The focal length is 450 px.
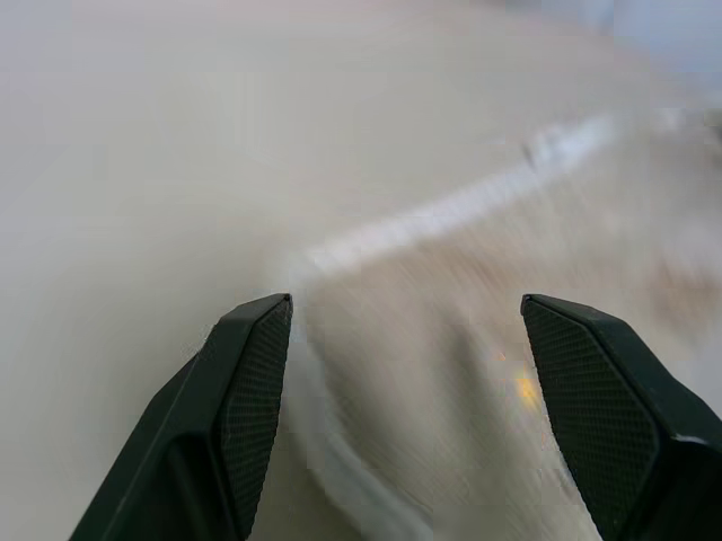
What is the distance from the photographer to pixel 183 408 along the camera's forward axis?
0.061m

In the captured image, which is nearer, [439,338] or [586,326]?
[586,326]

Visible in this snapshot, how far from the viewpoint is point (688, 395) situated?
0.204ft

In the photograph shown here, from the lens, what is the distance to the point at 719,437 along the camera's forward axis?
56 millimetres

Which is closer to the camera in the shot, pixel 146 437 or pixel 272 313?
pixel 146 437

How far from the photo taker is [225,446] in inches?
2.41

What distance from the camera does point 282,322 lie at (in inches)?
3.71

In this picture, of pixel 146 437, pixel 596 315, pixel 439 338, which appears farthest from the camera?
pixel 439 338

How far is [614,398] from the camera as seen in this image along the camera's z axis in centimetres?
6.7

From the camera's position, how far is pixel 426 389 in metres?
0.116

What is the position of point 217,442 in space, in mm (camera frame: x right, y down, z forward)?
(-19, 23, 60)

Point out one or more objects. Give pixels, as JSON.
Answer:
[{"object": "towel", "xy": [474, 328]}]

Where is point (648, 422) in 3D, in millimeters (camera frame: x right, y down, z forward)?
(40, 21, 61)

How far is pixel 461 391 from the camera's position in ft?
0.387

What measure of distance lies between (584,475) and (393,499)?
0.042 metres

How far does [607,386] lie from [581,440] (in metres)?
0.013
